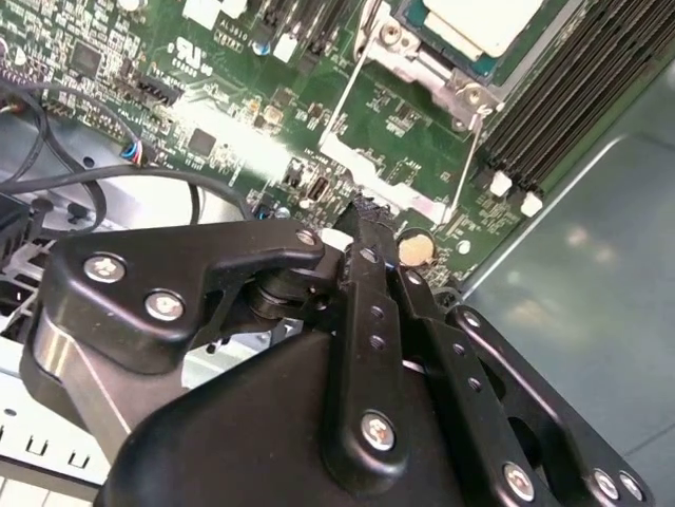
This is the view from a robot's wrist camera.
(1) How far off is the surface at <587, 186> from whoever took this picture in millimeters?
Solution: 198 millimetres
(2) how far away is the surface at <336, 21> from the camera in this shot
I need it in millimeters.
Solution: 174 millimetres
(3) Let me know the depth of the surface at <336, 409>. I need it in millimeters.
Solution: 64 millimetres
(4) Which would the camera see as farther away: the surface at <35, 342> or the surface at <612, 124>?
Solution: The surface at <612, 124>
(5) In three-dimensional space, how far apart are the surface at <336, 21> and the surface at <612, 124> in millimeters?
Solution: 139 millimetres
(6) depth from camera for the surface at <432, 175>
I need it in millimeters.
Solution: 211 millimetres
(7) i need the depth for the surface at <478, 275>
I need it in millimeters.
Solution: 238 millimetres
